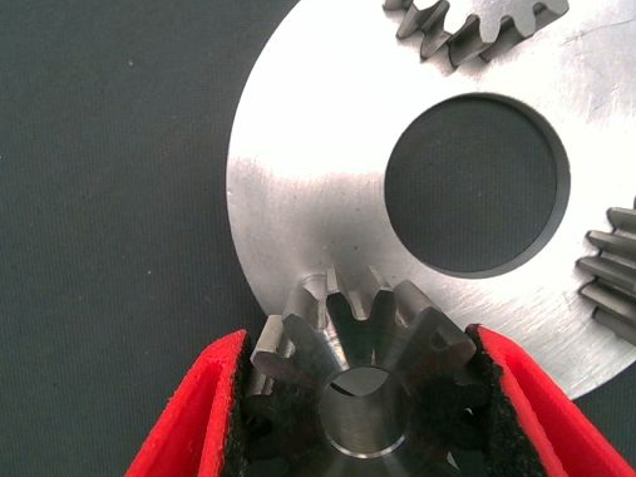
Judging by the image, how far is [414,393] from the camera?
0.267 feet

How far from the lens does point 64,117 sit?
135 millimetres

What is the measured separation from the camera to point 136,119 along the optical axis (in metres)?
0.135

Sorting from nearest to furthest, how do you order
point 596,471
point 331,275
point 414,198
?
point 596,471 < point 331,275 < point 414,198

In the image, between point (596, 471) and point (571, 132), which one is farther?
point (571, 132)

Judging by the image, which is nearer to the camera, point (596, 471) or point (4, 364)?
point (596, 471)

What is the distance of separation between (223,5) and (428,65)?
0.190ft

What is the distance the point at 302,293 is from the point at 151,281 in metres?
0.065

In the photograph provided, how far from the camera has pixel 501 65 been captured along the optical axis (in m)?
0.126

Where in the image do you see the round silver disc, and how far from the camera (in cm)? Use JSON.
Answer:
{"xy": [311, 173], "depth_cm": 13.1}

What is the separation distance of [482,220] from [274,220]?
5.9 centimetres

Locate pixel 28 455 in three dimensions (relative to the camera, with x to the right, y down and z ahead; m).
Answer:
(-0.092, 0.069, 0.152)

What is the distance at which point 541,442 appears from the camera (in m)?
0.067

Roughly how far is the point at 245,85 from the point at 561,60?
0.277 ft

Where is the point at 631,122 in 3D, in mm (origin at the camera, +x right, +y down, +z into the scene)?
(84, -31, 128)

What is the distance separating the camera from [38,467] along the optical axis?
0.153m

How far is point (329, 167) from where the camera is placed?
13.1 cm

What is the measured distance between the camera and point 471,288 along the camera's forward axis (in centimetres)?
13.6
